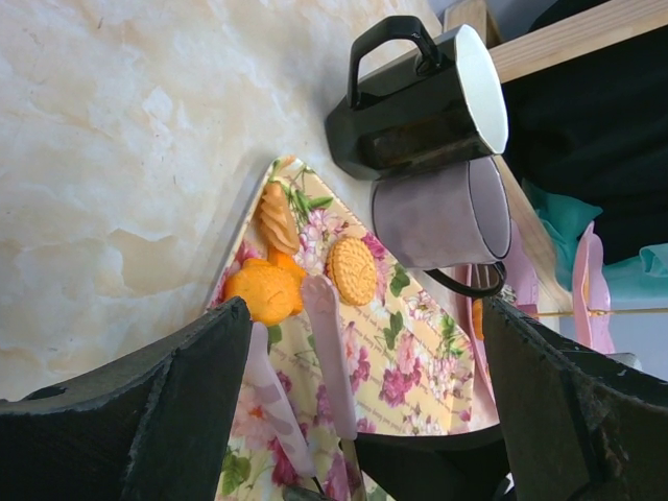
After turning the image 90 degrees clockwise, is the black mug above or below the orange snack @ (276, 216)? below
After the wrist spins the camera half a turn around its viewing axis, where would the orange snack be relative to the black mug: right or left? right
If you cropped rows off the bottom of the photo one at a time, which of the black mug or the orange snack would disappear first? the orange snack
